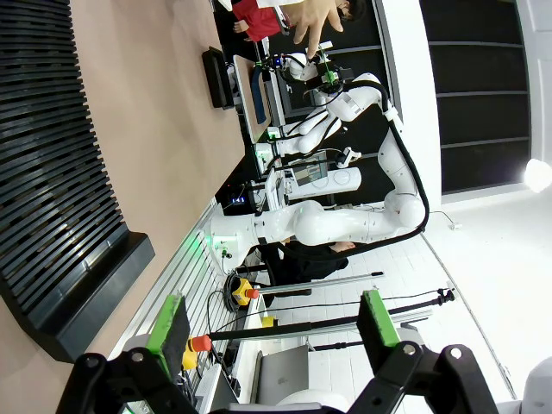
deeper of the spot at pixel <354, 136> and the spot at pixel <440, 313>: The spot at pixel <354, 136>
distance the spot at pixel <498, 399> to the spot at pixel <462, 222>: 3.1 m
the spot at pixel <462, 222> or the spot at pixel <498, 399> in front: The spot at pixel <498, 399>
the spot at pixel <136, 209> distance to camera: 0.4 m
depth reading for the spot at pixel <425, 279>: 3.5 m
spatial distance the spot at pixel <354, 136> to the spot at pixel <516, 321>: 3.6 m
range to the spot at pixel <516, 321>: 2.4 m
